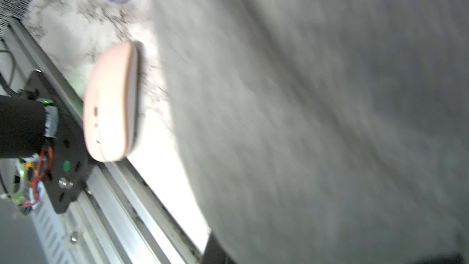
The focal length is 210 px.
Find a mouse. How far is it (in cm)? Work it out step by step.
Position in the image: (111, 91)
Endpoints: (108, 161), (112, 46)
Size in pixels = √((112 − 108)² + (161 − 46)²) = 115 px
True size ≈ 10.6 cm
Depth = focal length × true size / size in pixels = 210 × 10.6 / 115 = 19.4 cm
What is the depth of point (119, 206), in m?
0.202
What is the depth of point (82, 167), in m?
0.224
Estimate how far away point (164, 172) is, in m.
0.185
